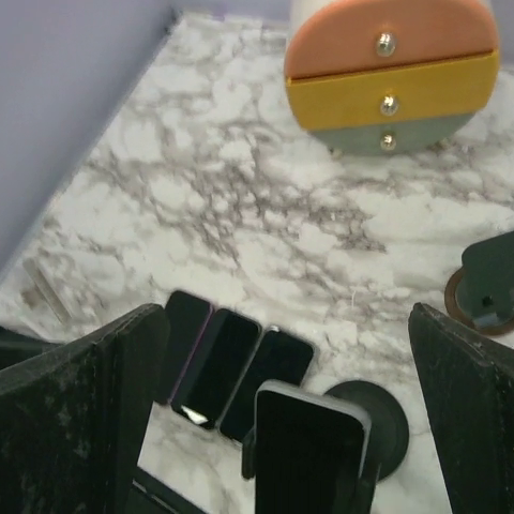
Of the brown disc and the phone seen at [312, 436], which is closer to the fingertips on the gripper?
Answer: The phone.
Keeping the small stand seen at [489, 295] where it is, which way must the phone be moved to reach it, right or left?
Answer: Right.
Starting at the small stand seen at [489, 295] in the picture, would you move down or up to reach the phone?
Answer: Down.
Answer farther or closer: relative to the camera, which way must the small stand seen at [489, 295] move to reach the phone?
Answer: Closer.
